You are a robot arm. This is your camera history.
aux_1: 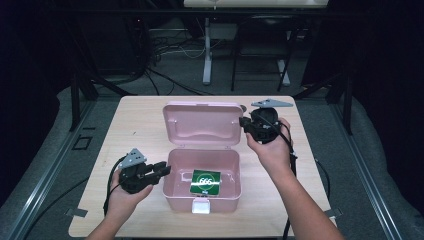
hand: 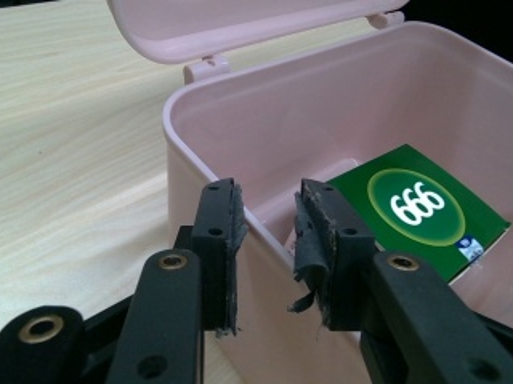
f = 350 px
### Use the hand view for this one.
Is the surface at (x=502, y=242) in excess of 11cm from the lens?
yes

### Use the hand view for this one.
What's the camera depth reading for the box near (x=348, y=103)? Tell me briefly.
Approximately 25.1cm.

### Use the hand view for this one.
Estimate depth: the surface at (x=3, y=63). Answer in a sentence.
I'd say 32.3cm.

